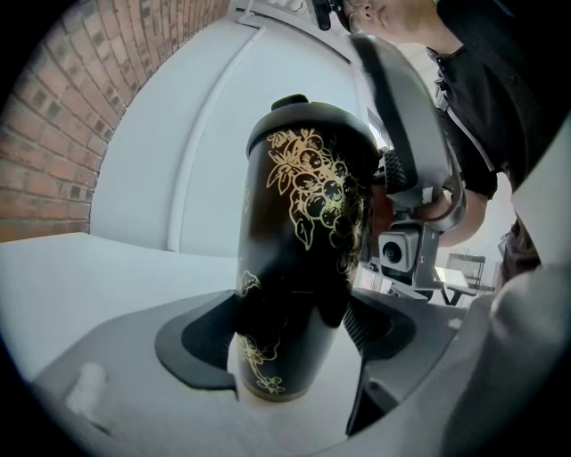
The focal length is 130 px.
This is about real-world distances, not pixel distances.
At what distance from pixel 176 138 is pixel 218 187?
0.265 m

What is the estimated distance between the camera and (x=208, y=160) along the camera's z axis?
43.7 centimetres

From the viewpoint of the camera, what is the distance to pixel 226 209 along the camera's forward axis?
0.479 m

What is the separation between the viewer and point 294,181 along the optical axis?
2.78 inches

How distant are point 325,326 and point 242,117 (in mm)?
709

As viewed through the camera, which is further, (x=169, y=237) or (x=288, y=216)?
(x=169, y=237)

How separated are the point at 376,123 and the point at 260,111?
202.6 centimetres

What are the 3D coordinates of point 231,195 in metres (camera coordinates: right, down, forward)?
(-0.217, -0.119, 0.484)

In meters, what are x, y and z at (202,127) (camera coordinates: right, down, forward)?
(-0.336, -0.386, 0.400)

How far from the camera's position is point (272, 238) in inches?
2.97

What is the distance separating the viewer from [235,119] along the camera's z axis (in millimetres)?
464

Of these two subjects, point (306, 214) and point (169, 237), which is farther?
point (169, 237)

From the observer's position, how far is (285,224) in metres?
0.073

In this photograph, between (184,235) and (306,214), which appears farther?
(184,235)

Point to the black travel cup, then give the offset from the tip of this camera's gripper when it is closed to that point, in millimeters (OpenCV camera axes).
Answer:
(303, 267), offset (1, -30, -36)

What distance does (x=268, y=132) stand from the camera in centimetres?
7.5

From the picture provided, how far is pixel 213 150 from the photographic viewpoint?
1.451 feet

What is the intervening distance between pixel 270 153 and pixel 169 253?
17.37 inches
